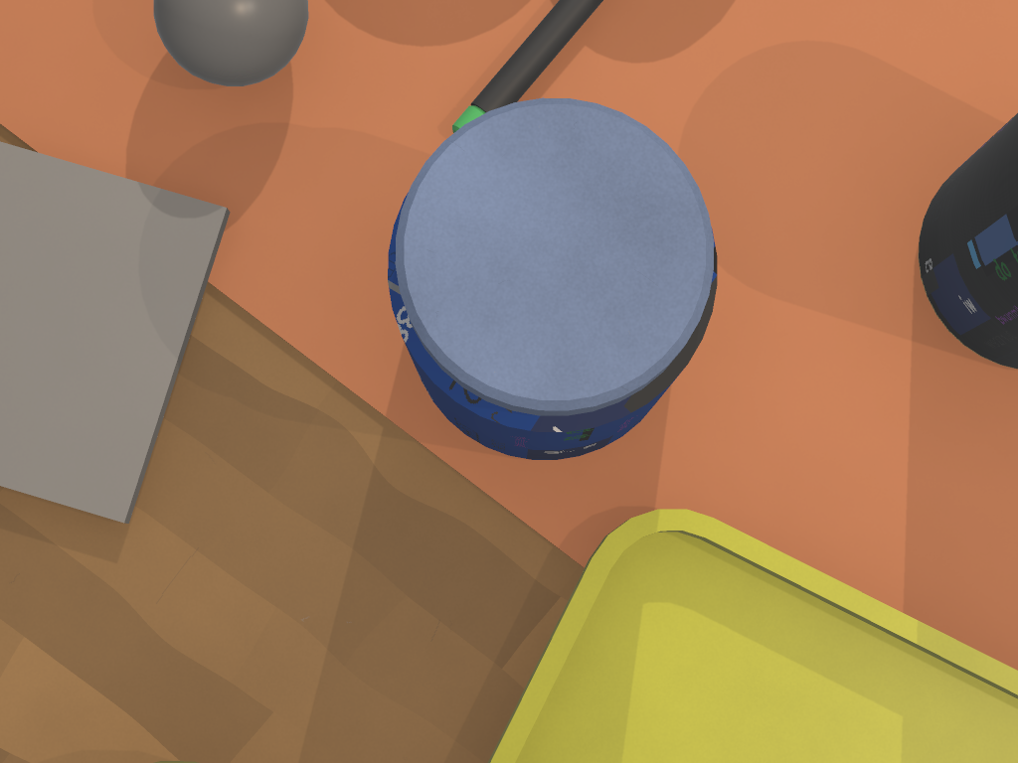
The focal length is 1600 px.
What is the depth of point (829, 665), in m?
0.44
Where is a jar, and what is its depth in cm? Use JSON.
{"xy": [552, 275], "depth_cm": 35.0}
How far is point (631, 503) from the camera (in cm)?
45.3
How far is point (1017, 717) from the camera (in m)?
0.44
